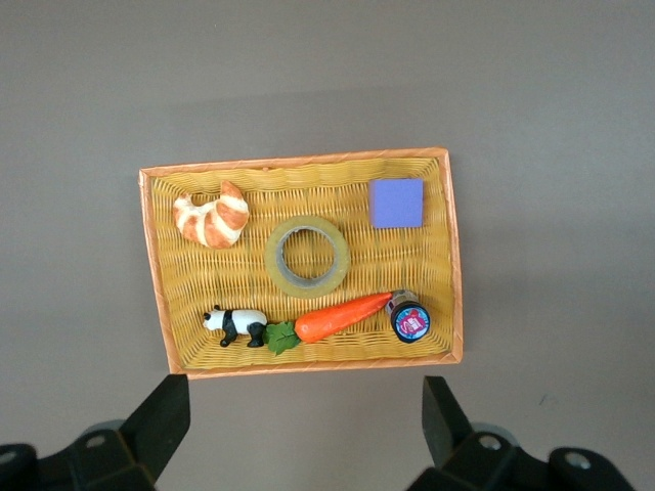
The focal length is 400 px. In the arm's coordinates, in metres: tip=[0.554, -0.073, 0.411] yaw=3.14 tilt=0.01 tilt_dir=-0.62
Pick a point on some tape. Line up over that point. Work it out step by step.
Tape: at (294, 285)
Where the gripper would land: (325, 270)
Gap right in the picture: about -0.042 m
Gap up in the picture: about -0.015 m
Picture right, in the arm's axes = (cos(yaw), sin(yaw)) = (cos(3.14), sin(3.14)) = (-1.000, 0.002)
Picture up, in the arm's axes = (-sin(yaw), cos(yaw)) = (-0.002, -1.000)
Move = gap right * picture right + gap up * picture up = -0.042 * (-1.000, 0.002) + (-0.015) * (-0.002, -1.000) = (0.042, 0.015) m
New position = tip + move = (0.554, -0.073) + (0.042, 0.015) = (0.596, -0.058) m
Distance to move = sqrt(0.042^2 + 0.015^2) = 0.045 m
Lined up to begin with (within 0.02 m)? 0.045 >= 0.02, so no
